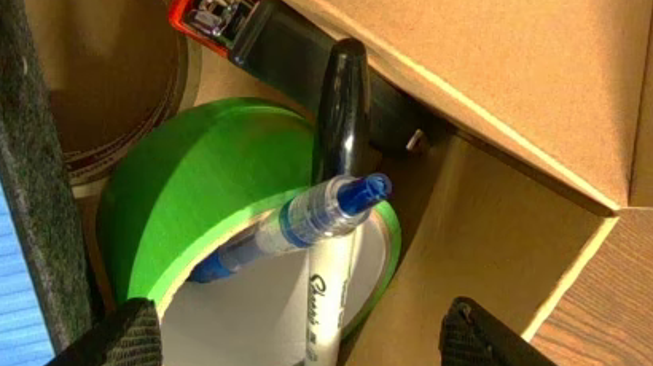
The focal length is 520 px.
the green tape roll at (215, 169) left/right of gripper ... left
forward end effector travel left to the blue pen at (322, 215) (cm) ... 2
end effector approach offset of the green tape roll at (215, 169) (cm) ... 5
